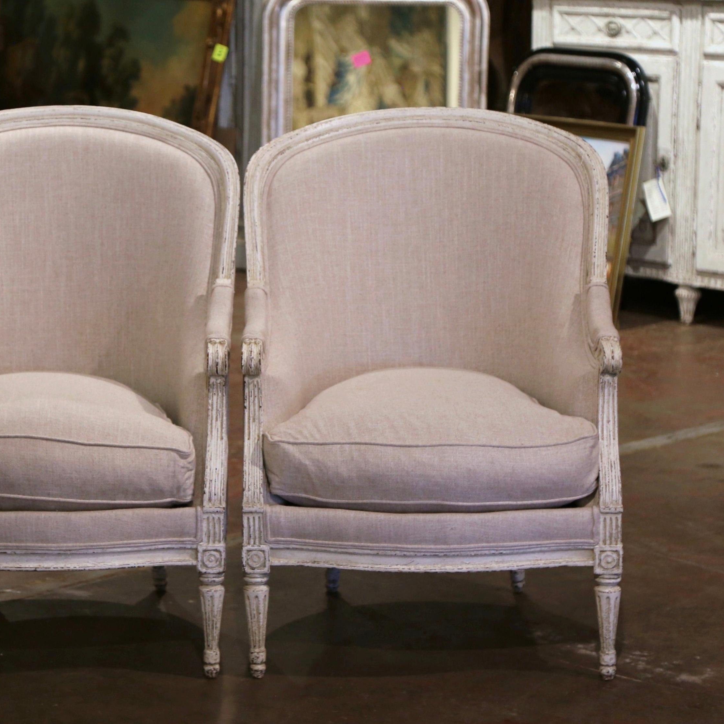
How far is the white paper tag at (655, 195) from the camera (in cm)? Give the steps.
Edge pixels: (651, 179), (662, 219)
Physical span ≈ 15.3 cm
Apparent span = √((662 - 651)² + (219 - 179)²) = 41 px
Focal length ≈ 2530 px
Distance from the camera = focal length × physical span / apparent span = 2530 × 15.3 / 41 = 944.1 cm
